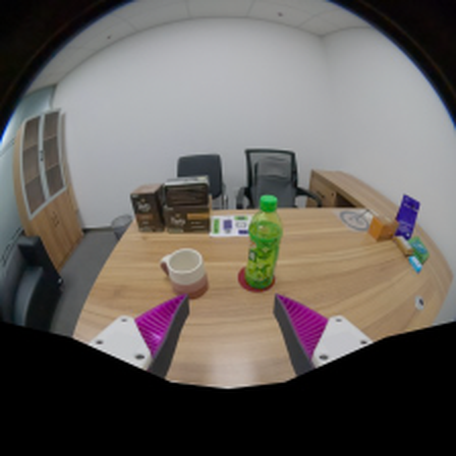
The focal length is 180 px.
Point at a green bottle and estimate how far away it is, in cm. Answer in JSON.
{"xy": [263, 241], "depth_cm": 30.9}
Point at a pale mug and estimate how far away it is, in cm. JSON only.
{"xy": [184, 265], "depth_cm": 39.3}
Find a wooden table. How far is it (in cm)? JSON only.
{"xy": [235, 326], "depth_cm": 30.2}
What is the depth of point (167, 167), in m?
1.668
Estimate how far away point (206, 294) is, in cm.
37.3
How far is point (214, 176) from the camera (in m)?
1.453
